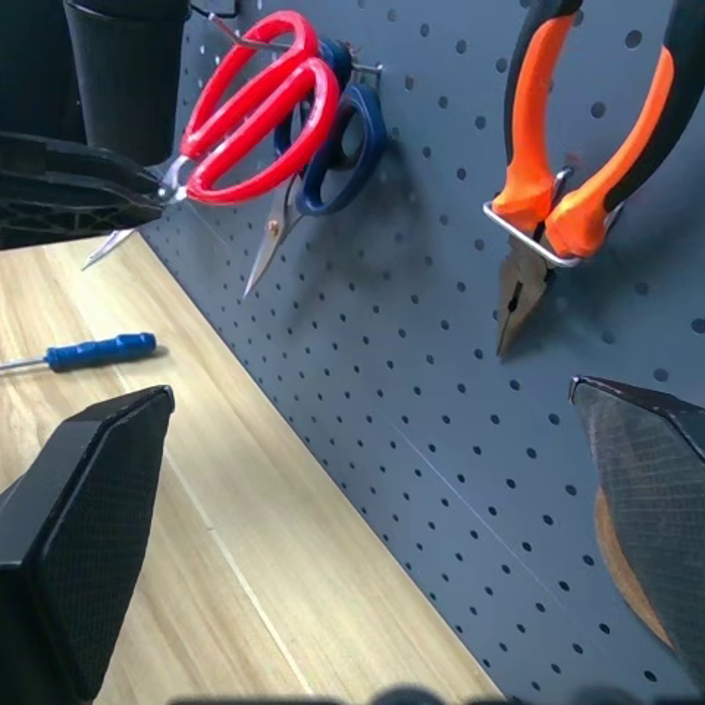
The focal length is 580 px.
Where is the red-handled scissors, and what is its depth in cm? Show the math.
Position in the image: (225, 132)
Opposite edges: (202, 202), (316, 38)
Size in the image = √((316 - 202)² + (202 - 38)²) = 200 px
Physical size ≈ 8.8 cm
Depth = focal length · physical size / size in the image = 580 · 8.8 / 200 = 25.5 cm
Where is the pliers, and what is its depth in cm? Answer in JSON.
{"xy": [573, 223], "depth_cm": 19.8}
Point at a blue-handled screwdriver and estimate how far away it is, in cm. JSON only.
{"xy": [124, 348], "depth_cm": 48.7}
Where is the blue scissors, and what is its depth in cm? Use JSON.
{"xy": [300, 199], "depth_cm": 31.4}
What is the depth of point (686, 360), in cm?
20.8
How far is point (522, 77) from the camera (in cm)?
17.9
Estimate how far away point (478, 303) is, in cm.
27.6
